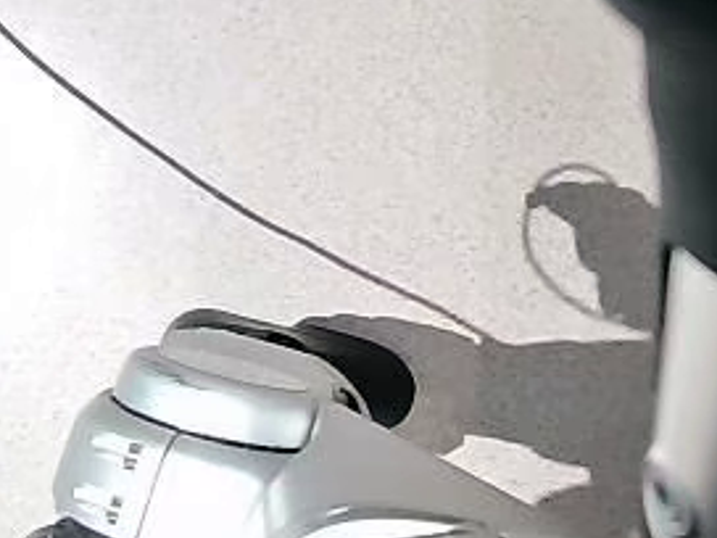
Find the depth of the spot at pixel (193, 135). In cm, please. The depth is 64.8 centimetres.
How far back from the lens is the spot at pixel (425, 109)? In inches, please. Roughly 26.8 inches from the viewpoint.
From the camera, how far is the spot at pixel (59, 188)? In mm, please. Close to 621 millimetres.
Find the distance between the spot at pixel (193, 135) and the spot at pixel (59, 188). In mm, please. I get 105 millimetres.
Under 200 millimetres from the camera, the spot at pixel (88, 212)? no
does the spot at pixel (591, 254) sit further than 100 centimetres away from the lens no
